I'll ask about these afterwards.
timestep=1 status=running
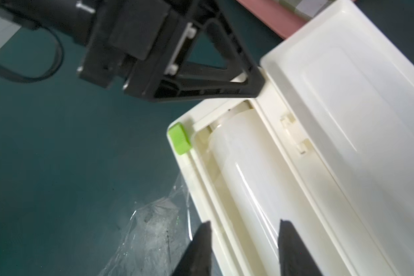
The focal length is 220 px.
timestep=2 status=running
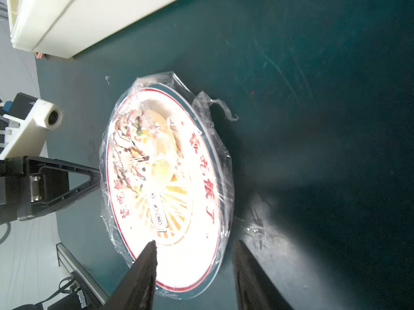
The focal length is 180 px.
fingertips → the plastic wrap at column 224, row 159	57 millimeters.
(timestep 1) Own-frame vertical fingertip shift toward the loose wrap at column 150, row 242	Down.
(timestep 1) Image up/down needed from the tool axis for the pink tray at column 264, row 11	Up.
